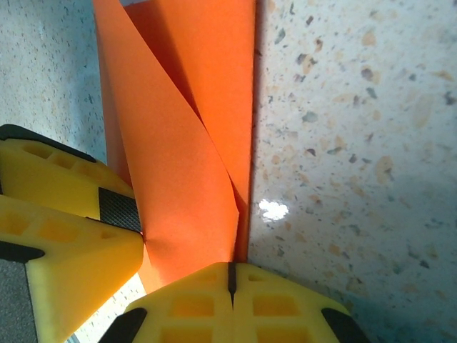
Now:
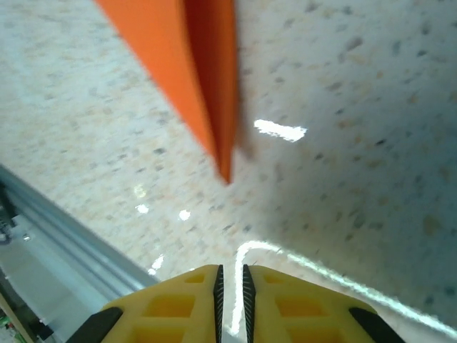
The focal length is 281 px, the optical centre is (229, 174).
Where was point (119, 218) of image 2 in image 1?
out of view
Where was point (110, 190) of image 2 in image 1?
out of view
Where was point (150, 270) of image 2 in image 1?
out of view
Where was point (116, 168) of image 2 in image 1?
out of view
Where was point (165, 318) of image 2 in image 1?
on the gripper
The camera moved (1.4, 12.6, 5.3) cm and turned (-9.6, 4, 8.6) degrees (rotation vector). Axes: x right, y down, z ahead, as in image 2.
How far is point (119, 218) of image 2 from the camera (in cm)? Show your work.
Match in image 1: out of view, so can't triangulate
Estimated depth ~ 17.1 cm
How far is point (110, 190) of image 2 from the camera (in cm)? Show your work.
Match in image 1: out of view, so can't triangulate
Estimated depth ~ 16.2 cm
